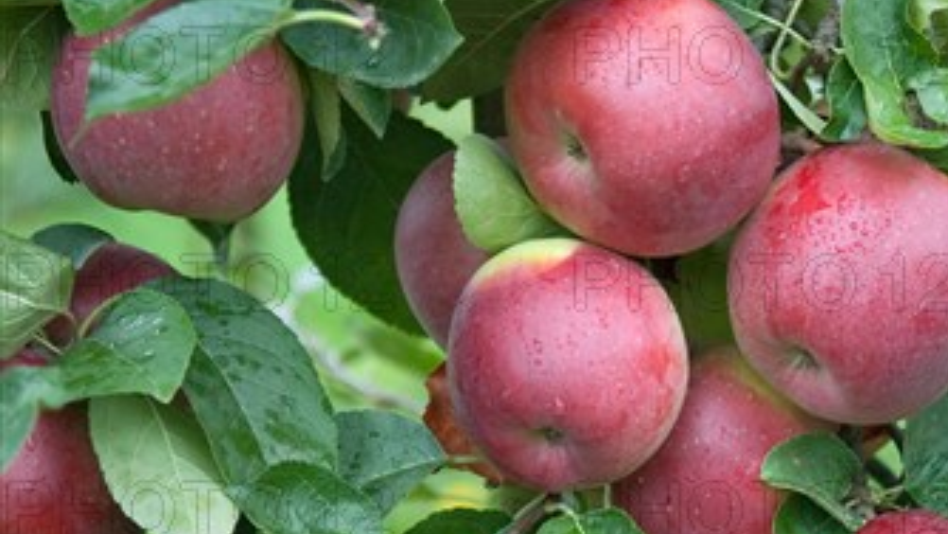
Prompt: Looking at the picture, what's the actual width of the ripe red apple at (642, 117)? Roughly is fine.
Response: 72 millimetres

